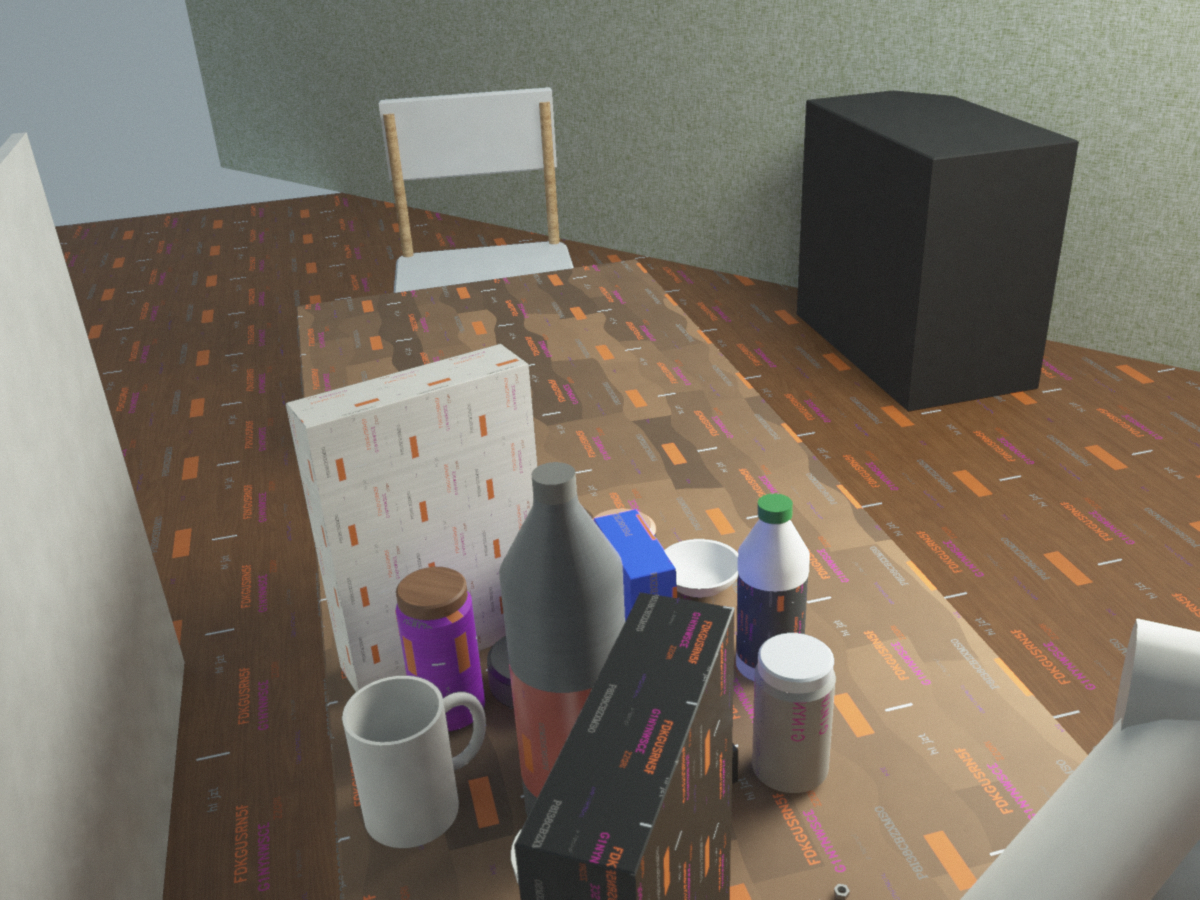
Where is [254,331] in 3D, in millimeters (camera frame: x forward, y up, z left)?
(3659, 393, 1146)

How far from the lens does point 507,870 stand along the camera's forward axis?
0.843m

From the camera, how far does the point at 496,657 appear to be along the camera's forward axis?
1.008 m

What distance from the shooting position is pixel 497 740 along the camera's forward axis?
965mm

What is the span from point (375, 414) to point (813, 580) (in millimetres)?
499

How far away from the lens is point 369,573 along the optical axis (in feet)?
3.173

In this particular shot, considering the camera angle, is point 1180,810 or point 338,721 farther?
point 338,721

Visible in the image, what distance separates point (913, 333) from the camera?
2.848 metres

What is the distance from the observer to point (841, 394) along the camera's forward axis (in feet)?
10.041

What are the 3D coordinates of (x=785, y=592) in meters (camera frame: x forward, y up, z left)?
(0.960, -0.124, -0.161)

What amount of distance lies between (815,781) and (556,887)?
17.19 inches

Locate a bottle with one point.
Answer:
(770, 581)

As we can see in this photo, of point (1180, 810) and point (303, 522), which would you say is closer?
point (1180, 810)

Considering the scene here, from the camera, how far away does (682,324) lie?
1749 millimetres

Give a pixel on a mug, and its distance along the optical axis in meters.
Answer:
(412, 766), 0.829 meters

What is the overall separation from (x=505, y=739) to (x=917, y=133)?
2.323 m

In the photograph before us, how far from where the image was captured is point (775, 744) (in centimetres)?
87.0

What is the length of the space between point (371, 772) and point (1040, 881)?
48.0cm
